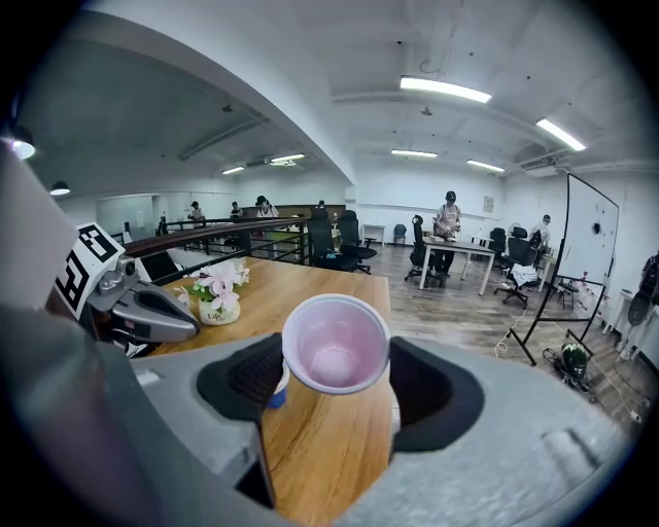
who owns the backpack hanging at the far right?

Can't tell from the photo

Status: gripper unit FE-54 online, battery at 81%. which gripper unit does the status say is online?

The status says gripper unit FE-54 is online.

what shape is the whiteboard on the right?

Rectangular

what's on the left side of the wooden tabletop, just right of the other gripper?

A small white pot of pink and white flowers

I want to know how far the spot at (201, 255) is from the camera.

10.7 ft

The spot at (326, 143) closer than 14 ft to the lens? Return a boolean.

True

depth from camera for the thin red cup @ (337, 344)

0.4 ft

